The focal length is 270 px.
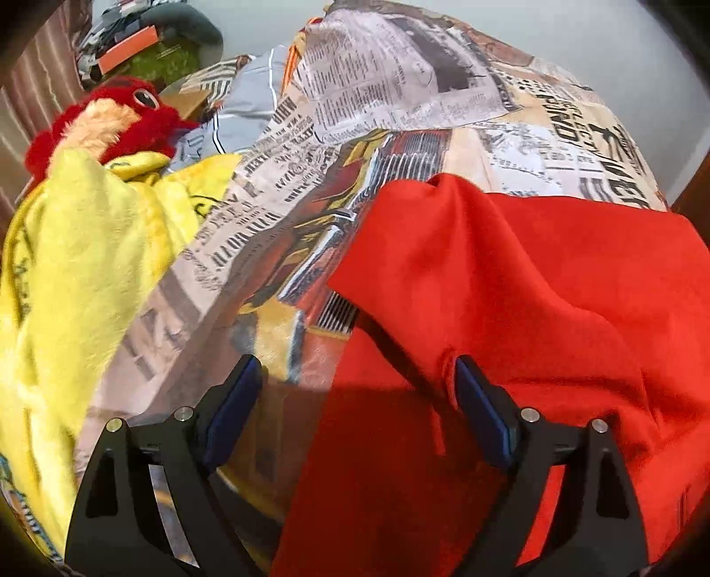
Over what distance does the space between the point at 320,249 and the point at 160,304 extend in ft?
0.350

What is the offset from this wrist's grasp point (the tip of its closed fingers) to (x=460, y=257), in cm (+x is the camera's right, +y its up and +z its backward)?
(5.4, 5.0, -0.2)

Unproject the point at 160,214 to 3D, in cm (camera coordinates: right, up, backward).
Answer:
(-14.9, 5.5, -16.3)

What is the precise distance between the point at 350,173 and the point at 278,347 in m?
0.160

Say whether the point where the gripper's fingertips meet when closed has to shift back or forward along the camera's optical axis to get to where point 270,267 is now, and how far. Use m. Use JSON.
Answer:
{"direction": "forward", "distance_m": 0.029}

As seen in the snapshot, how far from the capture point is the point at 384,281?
0.120 metres

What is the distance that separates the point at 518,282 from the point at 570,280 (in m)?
0.042

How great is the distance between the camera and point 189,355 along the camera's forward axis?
0.122 metres

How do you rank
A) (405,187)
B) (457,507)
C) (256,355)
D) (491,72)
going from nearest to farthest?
(457,507), (256,355), (405,187), (491,72)

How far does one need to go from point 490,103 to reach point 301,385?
1.330ft

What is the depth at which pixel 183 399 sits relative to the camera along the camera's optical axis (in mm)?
106

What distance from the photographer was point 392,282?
120 mm

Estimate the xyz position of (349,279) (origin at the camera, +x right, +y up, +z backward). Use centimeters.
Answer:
(-0.3, 0.3, -12.6)

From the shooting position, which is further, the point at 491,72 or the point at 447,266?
the point at 491,72

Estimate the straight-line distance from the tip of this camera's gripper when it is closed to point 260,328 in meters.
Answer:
0.051

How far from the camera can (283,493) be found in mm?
87

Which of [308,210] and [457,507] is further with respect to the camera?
[308,210]

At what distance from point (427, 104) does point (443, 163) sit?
13.8 cm

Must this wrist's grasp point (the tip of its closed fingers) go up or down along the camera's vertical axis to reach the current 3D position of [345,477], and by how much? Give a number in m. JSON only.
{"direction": "down", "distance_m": 0.044}

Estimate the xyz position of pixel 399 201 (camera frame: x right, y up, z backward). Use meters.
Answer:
(0.024, 0.046, -0.141)

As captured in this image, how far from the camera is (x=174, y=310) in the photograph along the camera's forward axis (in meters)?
0.136

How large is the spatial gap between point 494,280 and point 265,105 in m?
0.293

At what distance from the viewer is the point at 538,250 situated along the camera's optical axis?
5.22 inches

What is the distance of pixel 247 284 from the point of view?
152mm

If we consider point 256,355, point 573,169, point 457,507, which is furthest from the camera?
point 573,169

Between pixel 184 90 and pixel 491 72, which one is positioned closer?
pixel 491 72

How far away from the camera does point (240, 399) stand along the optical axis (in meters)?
0.088
